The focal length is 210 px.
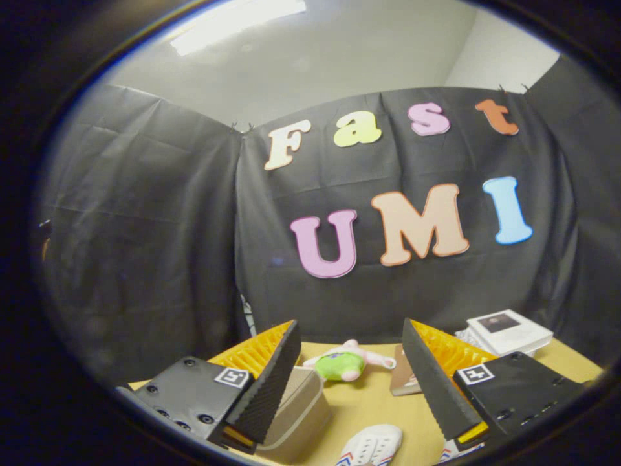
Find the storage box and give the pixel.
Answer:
(299,411)

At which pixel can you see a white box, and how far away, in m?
(510, 330), 0.315 m

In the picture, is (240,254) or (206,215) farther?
(240,254)

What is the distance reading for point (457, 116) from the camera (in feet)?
2.57

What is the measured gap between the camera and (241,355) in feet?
0.31

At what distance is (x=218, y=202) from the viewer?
1147 mm

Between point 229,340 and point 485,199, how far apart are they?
4.850ft

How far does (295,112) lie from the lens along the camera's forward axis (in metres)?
1.31

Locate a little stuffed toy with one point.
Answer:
[345,364]

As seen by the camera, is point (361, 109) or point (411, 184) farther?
point (361, 109)

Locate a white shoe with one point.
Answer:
[370,445]

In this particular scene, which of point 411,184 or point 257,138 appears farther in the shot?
point 257,138

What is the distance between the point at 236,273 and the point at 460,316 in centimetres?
115.4

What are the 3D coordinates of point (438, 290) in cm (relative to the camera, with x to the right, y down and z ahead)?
(50.7, 27.2, 71.5)

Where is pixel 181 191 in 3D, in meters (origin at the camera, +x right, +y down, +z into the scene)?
(-0.669, -0.237, 0.917)

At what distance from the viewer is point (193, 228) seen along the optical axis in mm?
950

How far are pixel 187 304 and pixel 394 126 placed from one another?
4.714 feet

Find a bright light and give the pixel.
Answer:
(235, 19)

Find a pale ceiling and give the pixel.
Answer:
(338,59)

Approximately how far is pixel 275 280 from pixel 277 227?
1.055 feet

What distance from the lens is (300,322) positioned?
971 mm

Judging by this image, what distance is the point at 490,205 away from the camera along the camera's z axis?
2.149 ft

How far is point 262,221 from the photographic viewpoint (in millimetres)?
1181
